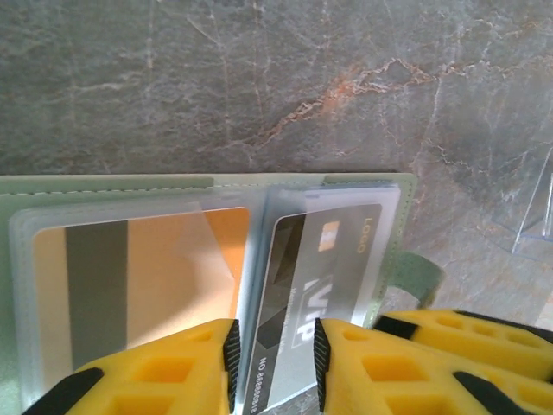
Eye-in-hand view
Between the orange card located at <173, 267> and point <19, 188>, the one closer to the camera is point <19, 188>.
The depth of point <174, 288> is 9.5 cm.
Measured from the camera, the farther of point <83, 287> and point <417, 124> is point <417, 124>.
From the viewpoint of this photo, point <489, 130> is 19.1 cm away.
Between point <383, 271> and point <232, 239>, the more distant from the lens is point <383, 271>.
